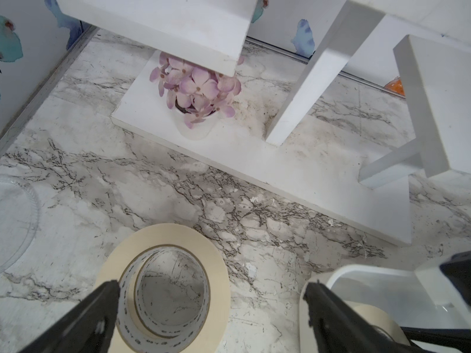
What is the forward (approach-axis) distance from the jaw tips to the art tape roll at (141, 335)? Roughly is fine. approx. 4 cm
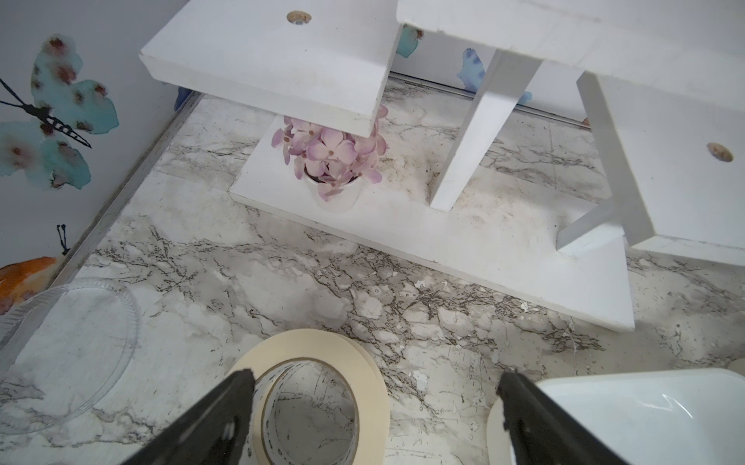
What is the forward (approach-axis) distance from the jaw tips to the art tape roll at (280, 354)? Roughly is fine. approx. 7 cm
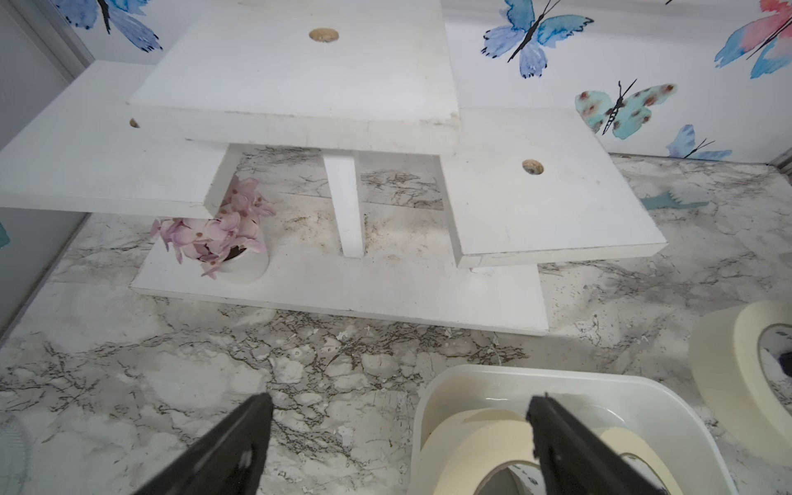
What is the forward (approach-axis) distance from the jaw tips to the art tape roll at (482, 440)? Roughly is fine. approx. 4 cm
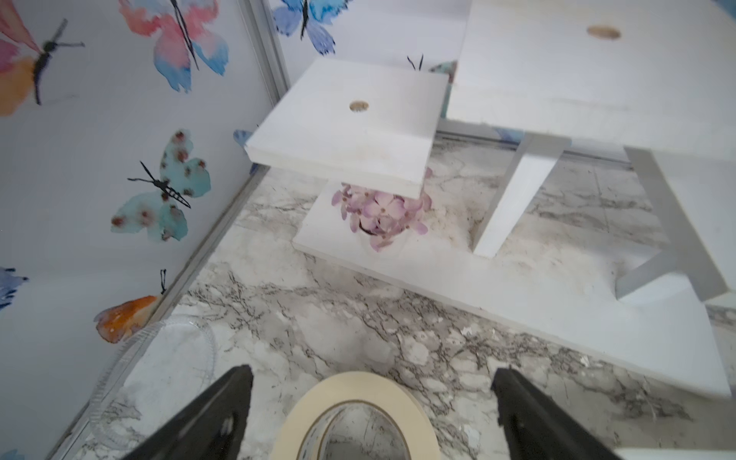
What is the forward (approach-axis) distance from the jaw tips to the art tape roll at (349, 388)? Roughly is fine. approx. 7 cm
